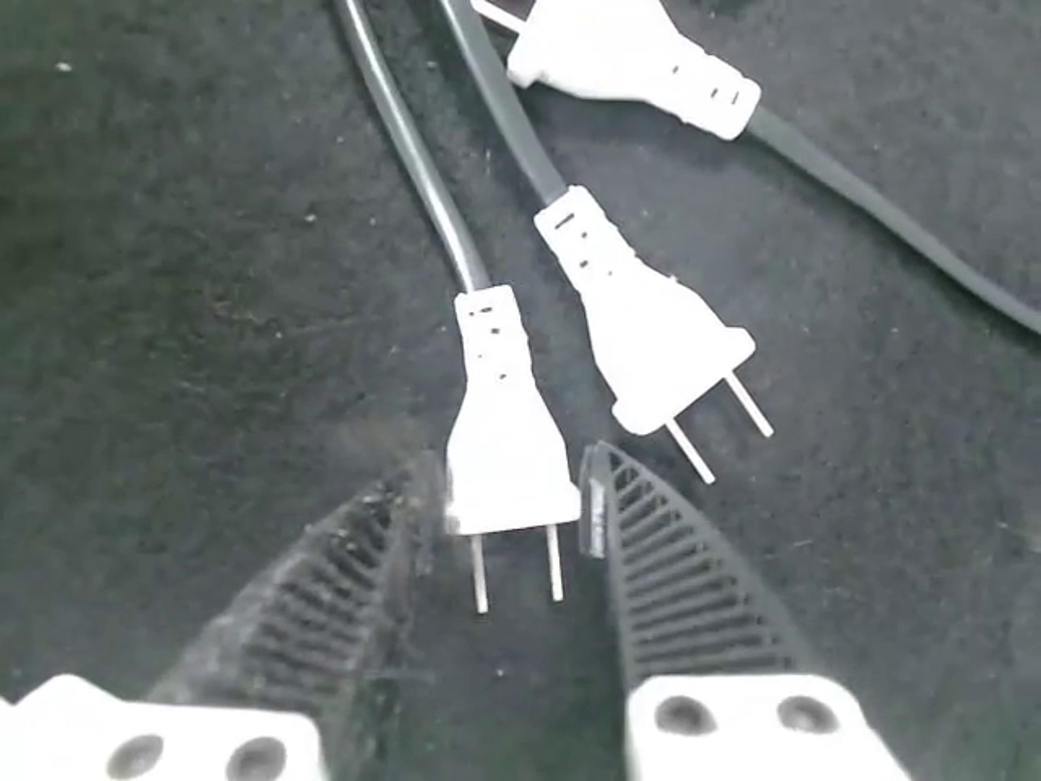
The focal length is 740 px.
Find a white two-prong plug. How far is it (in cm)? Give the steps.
Position in the image: (511, 484)
Endpoints: (447, 457), (562, 437)
Apparent span = √((562 - 447)² + (457 - 437)²) = 117 px
Physical span ≈ 1.9 cm
Distance from the camera = focal length × physical span / apparent span = 740 × 1.9 / 117 = 12.0 cm
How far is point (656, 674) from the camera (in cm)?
8.3
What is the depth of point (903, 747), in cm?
14.2
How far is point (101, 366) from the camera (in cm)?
12.1
